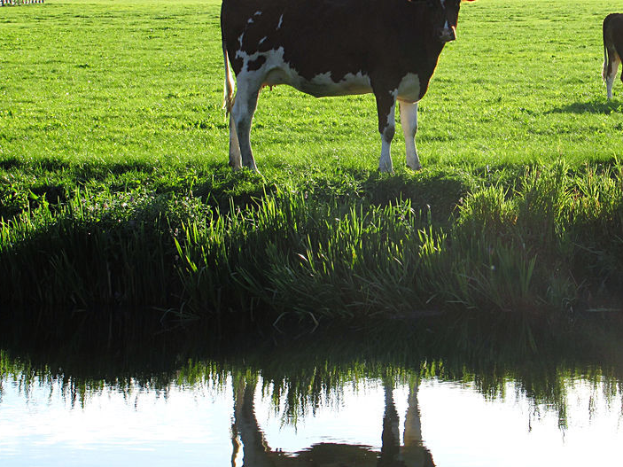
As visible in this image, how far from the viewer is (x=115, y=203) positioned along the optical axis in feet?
34.9

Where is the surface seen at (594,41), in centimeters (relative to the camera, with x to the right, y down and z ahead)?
(725, -493, 2797)

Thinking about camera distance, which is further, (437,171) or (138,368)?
(437,171)

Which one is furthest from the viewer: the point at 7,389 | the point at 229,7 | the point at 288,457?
the point at 229,7

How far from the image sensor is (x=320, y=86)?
1198 centimetres

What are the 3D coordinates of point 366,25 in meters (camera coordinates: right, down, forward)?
(0.58, -2.22, 11.75)

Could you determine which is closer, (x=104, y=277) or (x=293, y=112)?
(x=104, y=277)

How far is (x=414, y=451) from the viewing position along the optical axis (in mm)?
7089

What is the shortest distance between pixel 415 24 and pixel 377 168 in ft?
5.21

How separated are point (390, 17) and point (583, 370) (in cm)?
493

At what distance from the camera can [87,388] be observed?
8.55m

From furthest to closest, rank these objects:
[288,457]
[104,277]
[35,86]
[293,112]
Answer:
1. [35,86]
2. [293,112]
3. [104,277]
4. [288,457]

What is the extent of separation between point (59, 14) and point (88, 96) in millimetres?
27629

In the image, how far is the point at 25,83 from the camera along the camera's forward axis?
2124cm

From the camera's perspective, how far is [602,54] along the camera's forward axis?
961 inches

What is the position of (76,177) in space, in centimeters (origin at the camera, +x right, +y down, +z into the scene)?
(-256, -61, 1230)

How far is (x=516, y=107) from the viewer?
16.9 metres

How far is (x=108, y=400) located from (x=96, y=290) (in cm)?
224

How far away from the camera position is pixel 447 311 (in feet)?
32.2

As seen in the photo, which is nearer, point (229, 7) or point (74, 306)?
point (74, 306)

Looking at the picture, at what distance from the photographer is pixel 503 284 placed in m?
9.60

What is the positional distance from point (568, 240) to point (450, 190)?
176 cm

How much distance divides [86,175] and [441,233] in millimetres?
4442
